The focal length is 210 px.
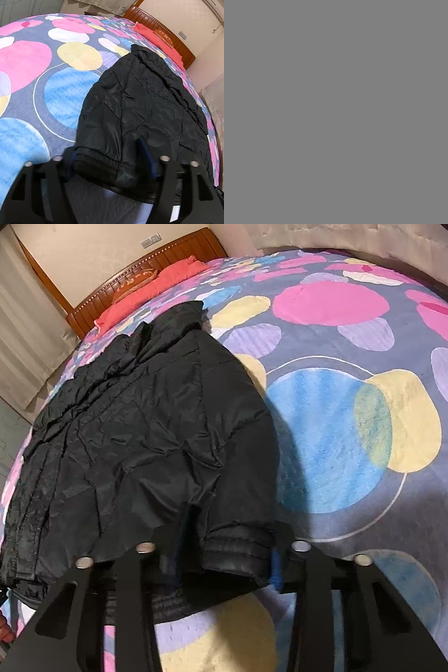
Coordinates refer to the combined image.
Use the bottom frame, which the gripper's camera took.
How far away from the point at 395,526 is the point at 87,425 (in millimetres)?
304

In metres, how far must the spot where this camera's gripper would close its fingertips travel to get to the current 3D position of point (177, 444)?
0.060

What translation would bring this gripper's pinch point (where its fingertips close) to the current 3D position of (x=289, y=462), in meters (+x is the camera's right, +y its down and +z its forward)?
(0.040, -0.033, 0.000)

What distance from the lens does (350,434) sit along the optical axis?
117 millimetres

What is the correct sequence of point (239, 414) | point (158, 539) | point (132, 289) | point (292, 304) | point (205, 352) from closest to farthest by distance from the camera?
point (158, 539) → point (239, 414) → point (205, 352) → point (292, 304) → point (132, 289)

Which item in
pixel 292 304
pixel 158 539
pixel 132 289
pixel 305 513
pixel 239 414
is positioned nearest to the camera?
pixel 158 539

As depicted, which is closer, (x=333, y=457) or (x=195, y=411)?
(x=333, y=457)

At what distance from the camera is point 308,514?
106 millimetres

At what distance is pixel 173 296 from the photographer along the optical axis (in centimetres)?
66.9

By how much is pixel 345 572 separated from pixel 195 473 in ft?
0.330

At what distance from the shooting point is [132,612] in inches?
1.64

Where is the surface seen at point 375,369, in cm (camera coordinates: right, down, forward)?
(12.0, -6.3, 12.9)

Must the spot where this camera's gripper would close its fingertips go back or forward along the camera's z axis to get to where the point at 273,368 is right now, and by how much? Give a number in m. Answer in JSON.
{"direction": "forward", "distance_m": 0.046}

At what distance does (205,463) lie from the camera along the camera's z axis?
135 millimetres

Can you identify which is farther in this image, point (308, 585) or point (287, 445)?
point (287, 445)

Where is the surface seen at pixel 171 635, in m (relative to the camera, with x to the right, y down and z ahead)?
(-0.030, 0.107, 0.083)

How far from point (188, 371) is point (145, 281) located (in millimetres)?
1428

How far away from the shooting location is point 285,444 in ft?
0.444

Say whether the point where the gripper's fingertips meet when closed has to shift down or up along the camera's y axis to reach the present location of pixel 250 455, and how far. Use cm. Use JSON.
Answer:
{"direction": "up", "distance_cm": 3.8}

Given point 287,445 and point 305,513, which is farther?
point 287,445

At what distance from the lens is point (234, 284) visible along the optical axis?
0.414m

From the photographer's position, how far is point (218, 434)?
137 millimetres

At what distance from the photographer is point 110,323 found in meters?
1.114

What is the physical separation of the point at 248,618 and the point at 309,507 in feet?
0.229

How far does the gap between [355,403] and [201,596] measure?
0.496 ft

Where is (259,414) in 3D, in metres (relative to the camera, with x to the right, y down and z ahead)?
(0.022, -0.021, 0.131)

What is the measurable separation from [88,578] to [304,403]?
6.21 inches
